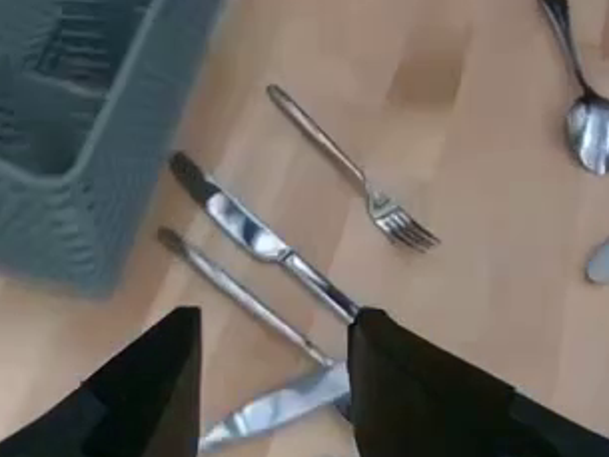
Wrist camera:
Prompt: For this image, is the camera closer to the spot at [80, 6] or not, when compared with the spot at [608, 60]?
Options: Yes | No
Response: Yes

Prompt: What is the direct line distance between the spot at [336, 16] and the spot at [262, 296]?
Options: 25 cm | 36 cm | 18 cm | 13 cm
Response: 25 cm

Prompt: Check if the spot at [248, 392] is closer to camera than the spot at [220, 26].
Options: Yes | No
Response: Yes

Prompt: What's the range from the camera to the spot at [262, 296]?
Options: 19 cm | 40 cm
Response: 40 cm

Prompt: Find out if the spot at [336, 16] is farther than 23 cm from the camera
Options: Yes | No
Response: Yes

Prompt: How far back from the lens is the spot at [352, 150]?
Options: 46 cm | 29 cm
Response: 46 cm

